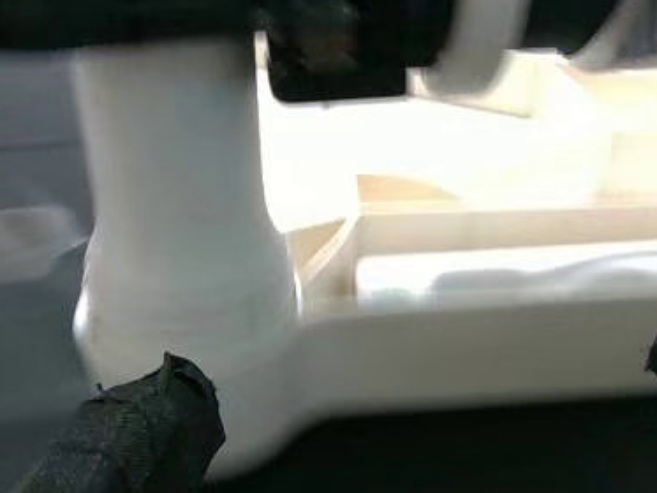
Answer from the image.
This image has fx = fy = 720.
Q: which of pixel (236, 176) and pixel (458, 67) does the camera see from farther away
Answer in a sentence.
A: It would be pixel (236, 176).
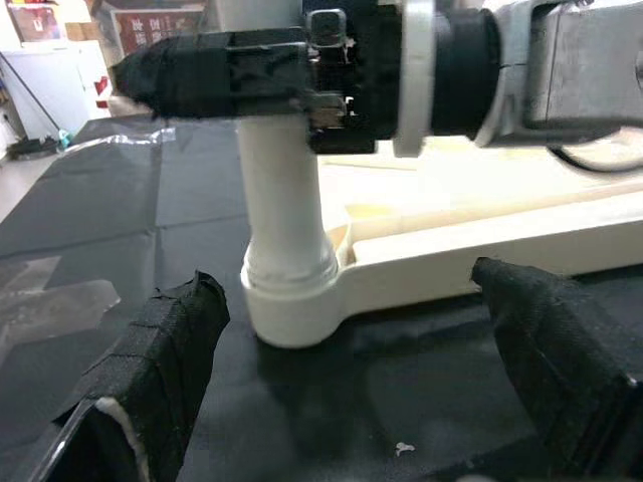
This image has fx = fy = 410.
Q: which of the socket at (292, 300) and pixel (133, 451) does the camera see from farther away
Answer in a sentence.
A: It would be the socket at (292, 300).
